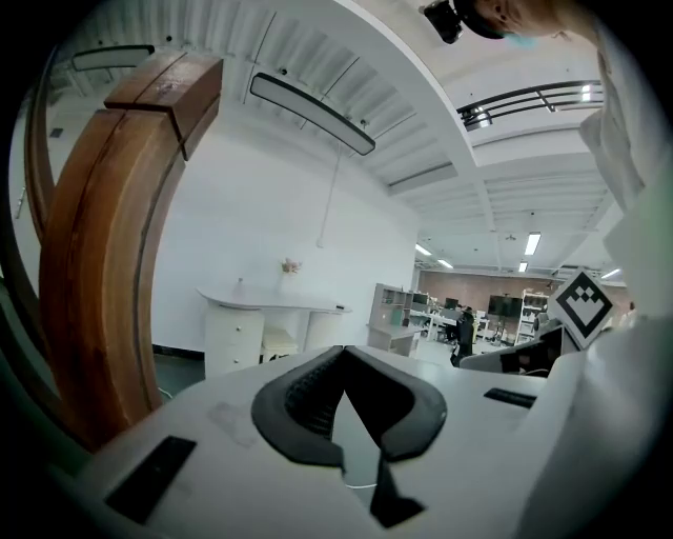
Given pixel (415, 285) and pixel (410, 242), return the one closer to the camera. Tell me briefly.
Going with pixel (410, 242).

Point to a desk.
(263, 306)

